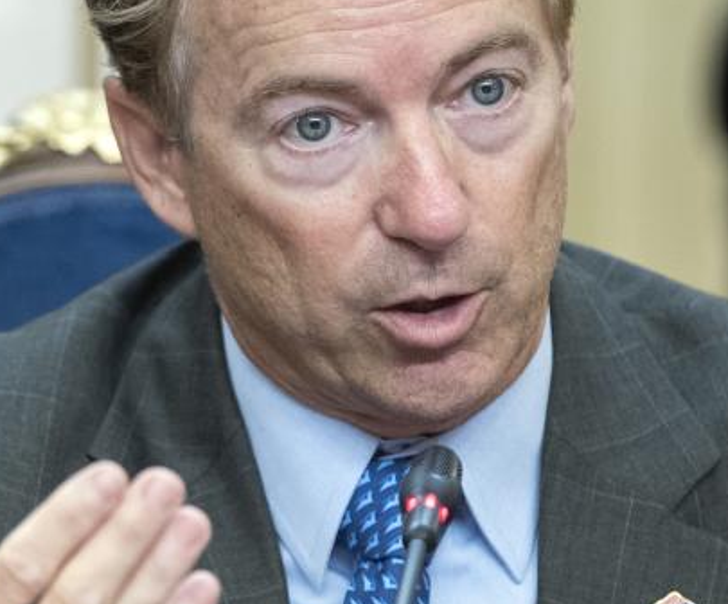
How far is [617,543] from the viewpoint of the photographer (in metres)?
4.26

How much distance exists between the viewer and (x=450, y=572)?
4294 mm

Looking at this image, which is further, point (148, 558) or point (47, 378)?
point (47, 378)

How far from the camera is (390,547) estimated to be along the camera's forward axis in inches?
165

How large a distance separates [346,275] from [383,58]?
17cm

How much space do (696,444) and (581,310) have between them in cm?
25

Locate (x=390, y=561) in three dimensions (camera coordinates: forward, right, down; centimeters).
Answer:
(419, 2, 19)

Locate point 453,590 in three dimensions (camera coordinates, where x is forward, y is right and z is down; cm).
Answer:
(428, 7, 22)

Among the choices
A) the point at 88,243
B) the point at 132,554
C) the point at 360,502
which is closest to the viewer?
the point at 132,554

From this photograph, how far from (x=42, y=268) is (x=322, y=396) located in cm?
88

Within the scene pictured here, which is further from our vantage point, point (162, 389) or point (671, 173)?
point (671, 173)

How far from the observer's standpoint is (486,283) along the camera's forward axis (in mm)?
4058

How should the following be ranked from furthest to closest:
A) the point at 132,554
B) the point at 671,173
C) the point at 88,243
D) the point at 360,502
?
1. the point at 671,173
2. the point at 88,243
3. the point at 360,502
4. the point at 132,554

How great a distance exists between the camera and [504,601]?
4.28m

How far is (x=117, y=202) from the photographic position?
17.2 feet

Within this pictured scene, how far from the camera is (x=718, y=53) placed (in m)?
8.28

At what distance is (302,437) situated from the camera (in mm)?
4365

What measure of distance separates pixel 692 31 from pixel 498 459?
5621 millimetres

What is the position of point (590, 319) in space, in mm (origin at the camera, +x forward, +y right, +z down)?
(4634, 185, 14)

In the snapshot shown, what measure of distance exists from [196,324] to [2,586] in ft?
4.45

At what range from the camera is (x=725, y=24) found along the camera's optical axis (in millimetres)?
8535

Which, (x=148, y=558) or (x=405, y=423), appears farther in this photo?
(x=405, y=423)

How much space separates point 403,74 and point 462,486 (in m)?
0.31
